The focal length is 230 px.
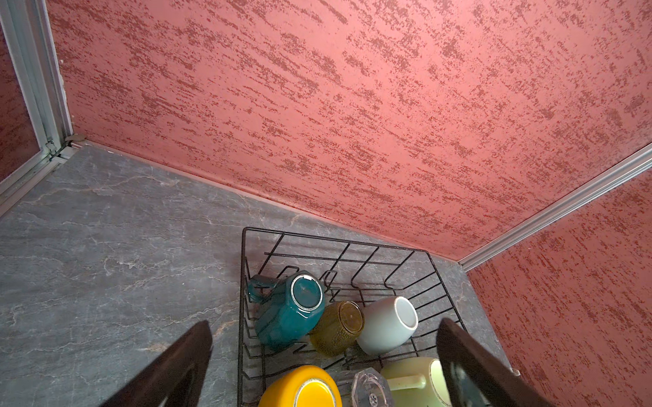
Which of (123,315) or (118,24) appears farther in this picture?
(118,24)

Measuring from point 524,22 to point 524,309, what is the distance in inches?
29.52

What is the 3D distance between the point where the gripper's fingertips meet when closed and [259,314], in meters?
0.29

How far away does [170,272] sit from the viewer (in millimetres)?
367

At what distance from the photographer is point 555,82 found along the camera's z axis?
42.7 cm

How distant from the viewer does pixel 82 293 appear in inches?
11.86

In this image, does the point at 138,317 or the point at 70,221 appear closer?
the point at 138,317

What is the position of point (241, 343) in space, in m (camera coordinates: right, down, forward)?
(-0.093, 0.150, 0.259)

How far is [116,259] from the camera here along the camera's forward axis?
0.34 metres

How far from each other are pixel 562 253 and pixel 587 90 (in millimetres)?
456

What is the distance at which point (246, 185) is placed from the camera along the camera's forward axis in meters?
0.56

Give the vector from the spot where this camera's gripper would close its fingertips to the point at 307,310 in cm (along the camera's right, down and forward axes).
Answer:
(-2.1, 8.1, 20.0)

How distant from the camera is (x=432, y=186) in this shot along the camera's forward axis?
59.6cm

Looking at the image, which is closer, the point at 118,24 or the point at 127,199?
the point at 118,24

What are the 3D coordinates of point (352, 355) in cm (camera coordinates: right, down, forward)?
(5.4, 27.3, 43.1)

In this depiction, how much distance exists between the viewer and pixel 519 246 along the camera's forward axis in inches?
30.34

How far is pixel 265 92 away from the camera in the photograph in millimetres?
408

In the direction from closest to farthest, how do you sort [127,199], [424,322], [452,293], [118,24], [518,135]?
[118,24] < [127,199] < [518,135] < [424,322] < [452,293]

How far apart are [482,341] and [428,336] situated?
8.89 inches

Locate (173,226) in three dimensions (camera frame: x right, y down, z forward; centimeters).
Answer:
(-27.1, 4.2, 41.3)

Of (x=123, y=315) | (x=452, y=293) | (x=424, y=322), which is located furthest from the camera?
(x=452, y=293)

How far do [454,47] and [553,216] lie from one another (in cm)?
65.1

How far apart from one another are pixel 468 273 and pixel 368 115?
777 millimetres

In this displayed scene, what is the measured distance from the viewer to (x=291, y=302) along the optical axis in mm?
293

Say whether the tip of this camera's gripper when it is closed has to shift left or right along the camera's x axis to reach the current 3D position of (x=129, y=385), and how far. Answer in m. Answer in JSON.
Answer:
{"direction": "left", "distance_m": 0.054}

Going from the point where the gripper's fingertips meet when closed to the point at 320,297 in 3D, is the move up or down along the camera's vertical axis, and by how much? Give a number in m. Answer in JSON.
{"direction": "down", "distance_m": 0.073}

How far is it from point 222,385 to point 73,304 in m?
0.21
